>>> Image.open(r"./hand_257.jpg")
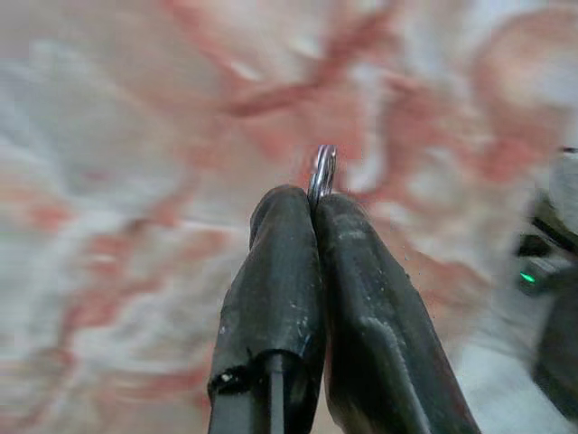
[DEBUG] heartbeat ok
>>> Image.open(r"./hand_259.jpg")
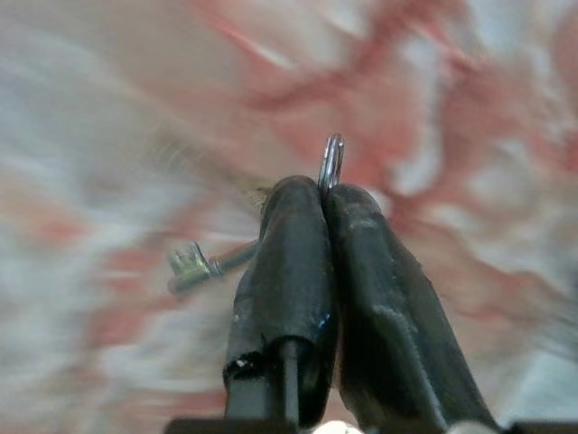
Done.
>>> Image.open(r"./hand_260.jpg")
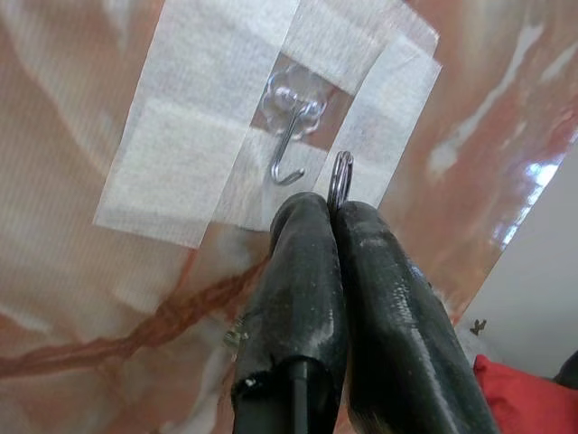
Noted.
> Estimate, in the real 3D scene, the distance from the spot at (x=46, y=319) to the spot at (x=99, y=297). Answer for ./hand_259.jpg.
32 mm
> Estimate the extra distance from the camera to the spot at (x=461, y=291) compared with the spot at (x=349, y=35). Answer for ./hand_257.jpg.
127 mm
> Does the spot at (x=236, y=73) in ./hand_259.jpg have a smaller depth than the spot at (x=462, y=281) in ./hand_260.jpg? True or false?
true
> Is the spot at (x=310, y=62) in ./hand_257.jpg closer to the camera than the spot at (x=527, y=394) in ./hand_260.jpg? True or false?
true
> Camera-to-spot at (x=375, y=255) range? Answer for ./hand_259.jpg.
62 mm
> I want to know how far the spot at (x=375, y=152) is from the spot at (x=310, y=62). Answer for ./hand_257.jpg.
72 mm
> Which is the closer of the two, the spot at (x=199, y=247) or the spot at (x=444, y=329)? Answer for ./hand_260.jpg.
the spot at (x=444, y=329)
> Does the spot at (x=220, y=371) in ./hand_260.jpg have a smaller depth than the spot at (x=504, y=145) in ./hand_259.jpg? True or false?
true
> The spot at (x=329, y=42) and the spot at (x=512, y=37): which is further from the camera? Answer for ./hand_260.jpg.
the spot at (x=512, y=37)
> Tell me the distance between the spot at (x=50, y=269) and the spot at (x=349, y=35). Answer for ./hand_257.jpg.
217 mm
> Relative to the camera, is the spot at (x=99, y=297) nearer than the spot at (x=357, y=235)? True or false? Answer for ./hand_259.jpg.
false
